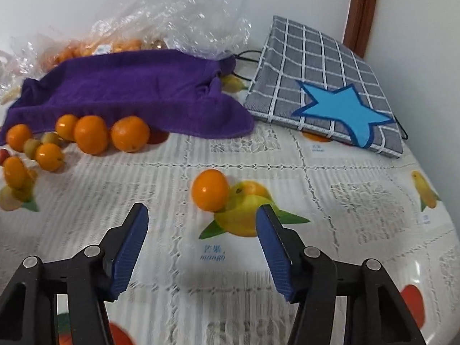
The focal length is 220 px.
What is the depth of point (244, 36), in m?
0.36
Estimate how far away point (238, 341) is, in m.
0.10
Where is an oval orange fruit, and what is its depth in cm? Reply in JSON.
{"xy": [130, 133], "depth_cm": 21.9}
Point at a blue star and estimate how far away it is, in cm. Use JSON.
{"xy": [342, 105], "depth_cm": 27.0}
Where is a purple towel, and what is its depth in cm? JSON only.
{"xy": [172, 89], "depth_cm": 33.2}
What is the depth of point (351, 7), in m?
0.41
